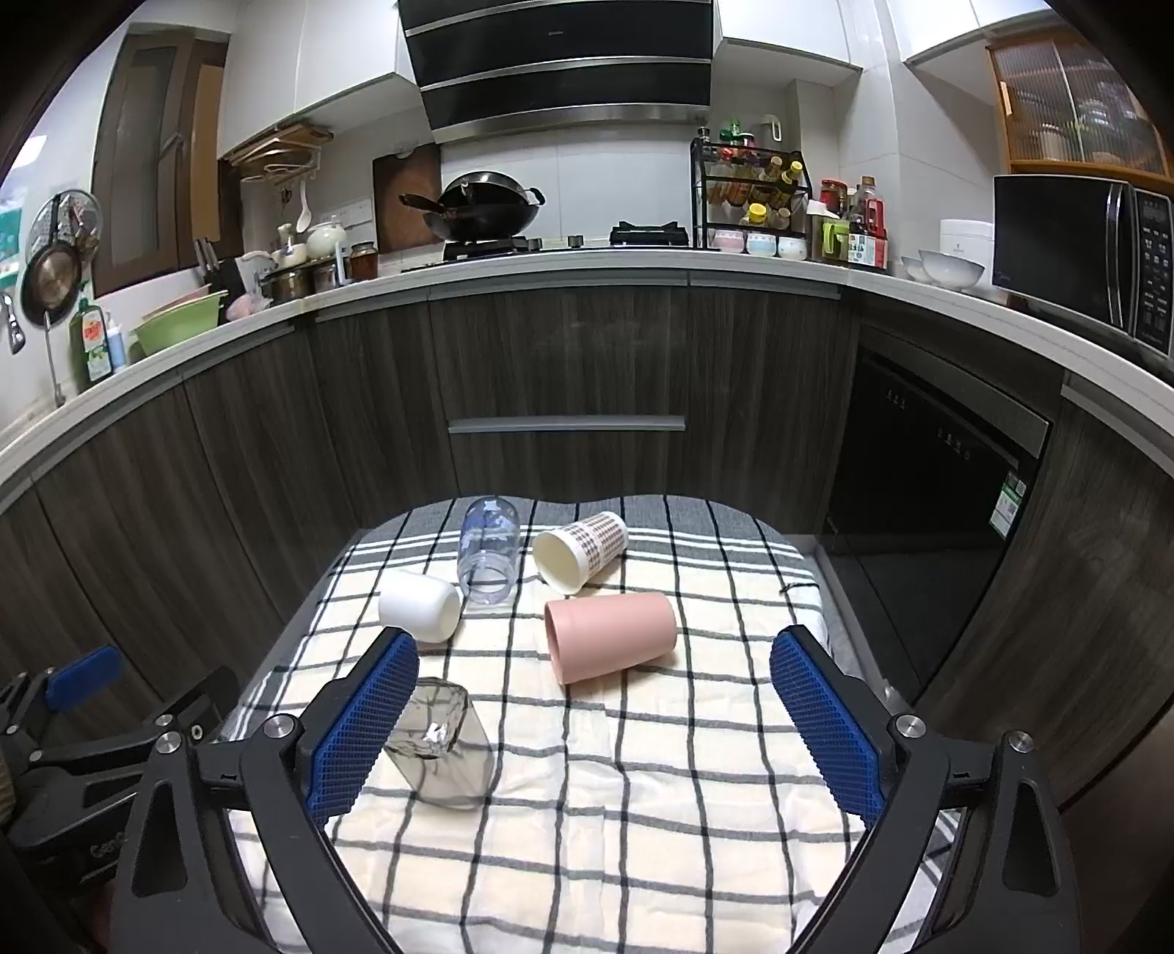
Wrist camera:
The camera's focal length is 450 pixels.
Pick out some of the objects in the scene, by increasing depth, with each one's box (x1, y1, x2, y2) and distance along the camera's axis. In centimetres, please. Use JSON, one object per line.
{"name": "clear grey plastic cup", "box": [384, 677, 495, 809], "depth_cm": 24.0}
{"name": "pink cup", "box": [544, 593, 677, 685], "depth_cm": 35.3}
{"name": "white cup", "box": [378, 569, 461, 644], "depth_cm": 39.0}
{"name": "patterned paper cup", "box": [533, 511, 629, 595], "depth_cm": 45.9}
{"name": "black wok", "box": [400, 189, 544, 243], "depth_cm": 99.6}
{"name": "black spice rack", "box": [690, 138, 812, 249], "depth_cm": 102.1}
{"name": "white bowl", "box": [778, 236, 808, 261], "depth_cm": 102.4}

